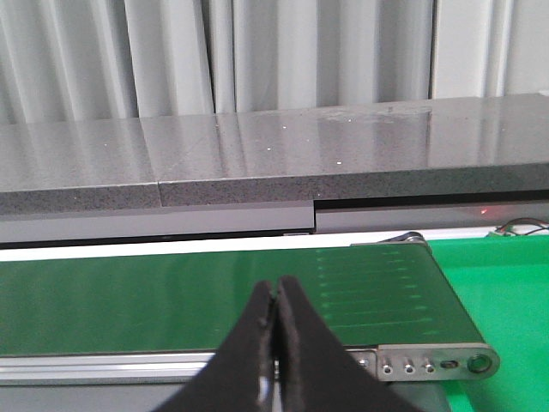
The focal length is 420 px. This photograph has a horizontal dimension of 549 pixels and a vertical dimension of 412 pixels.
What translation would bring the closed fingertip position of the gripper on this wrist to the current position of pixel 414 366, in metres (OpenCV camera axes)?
(0.095, 0.085, 0.177)

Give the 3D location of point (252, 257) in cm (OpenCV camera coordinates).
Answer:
(-2.0, 6.2, 43.2)

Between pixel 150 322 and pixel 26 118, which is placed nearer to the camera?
pixel 150 322

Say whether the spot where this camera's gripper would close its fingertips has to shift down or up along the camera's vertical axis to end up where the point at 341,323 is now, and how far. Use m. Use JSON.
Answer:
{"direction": "down", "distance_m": 0.065}

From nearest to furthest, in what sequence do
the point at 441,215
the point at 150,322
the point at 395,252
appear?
1. the point at 150,322
2. the point at 395,252
3. the point at 441,215

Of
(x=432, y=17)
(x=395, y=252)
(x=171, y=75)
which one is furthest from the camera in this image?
(x=171, y=75)

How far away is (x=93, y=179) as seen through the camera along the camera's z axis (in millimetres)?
648

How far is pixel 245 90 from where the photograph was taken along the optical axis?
1183 millimetres

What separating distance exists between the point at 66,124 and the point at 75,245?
0.63 metres

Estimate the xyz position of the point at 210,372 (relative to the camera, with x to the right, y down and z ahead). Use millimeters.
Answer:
(-10, 30, 72)

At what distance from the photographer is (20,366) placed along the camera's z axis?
32.1 cm

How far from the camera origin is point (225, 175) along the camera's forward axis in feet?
2.03

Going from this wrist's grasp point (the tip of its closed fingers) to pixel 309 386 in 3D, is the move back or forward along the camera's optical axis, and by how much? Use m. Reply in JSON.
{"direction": "back", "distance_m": 0.050}

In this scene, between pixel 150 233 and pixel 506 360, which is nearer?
pixel 506 360

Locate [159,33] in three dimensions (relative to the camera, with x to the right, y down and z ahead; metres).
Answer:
(-0.307, -0.447, 1.168)

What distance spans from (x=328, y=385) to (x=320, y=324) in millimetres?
22

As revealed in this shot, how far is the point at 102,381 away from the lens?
12.76 inches

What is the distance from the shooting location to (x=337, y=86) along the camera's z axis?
3.963ft

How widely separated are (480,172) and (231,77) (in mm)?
776

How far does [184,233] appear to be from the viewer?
2.141ft

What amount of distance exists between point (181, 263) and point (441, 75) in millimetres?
969

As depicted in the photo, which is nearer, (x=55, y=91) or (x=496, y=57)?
(x=496, y=57)

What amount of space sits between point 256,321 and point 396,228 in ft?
1.88

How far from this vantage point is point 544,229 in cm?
55.8

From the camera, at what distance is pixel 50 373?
321 millimetres

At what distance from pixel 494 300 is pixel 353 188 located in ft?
0.74

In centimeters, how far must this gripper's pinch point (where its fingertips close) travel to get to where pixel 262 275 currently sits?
28.5
